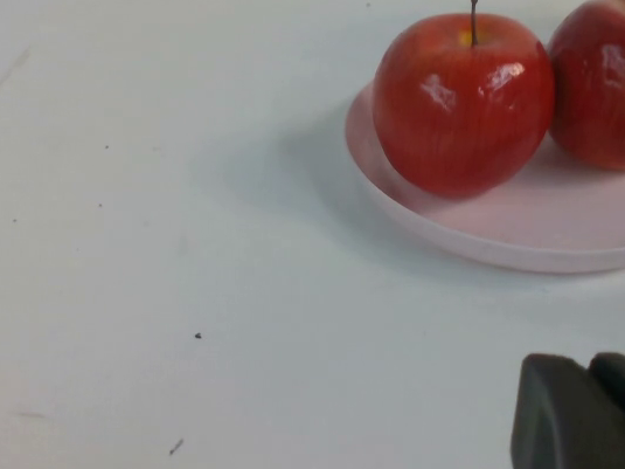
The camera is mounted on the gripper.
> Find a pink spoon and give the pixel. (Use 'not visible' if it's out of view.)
not visible
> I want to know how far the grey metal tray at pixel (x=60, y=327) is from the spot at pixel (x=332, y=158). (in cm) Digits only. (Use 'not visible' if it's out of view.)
not visible
> Figure out whether the spot at pixel (x=133, y=223) or the spot at pixel (x=391, y=2) is nearer the camera.
spot at pixel (x=133, y=223)
> What's the distance to the spot at pixel (x=437, y=457) from the camera position? (in cm) Digits only.
23.9
